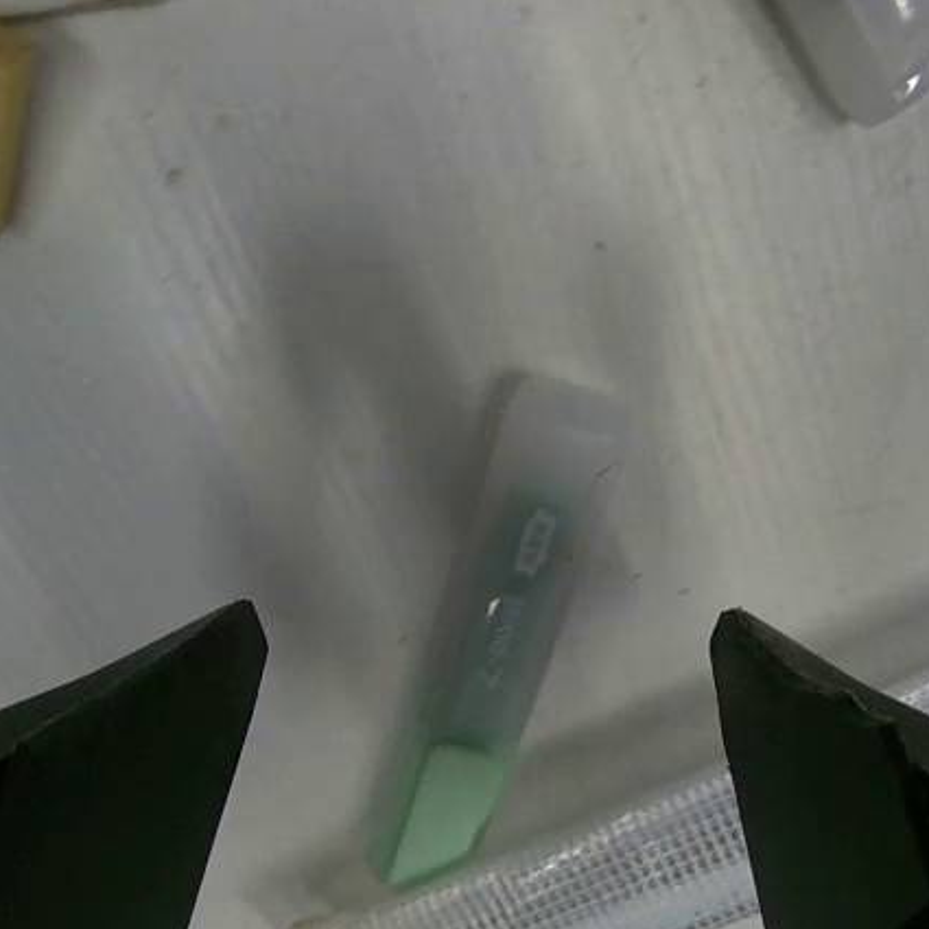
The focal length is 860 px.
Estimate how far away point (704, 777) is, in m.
0.178
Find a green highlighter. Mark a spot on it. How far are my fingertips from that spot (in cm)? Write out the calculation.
Where the fingertips would meet: pixel (484, 626), depth ~ 14.9 cm
Green highlighter: pixel (560, 440), depth ~ 15.8 cm
Ahead = object depth - fingertip depth = 15.8 - 14.9 = 0.9 cm
Right of the fingertips ~ 1.4 cm
Down from the fingertips ~ -3.3 cm
Distance = sqrt(ahead**2 + right**2 + down**2) = sqrt(0.9**2 + 1.4**2 + (-3.3)**2) = 3.7 cm
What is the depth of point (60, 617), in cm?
16.9
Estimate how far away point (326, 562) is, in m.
0.167
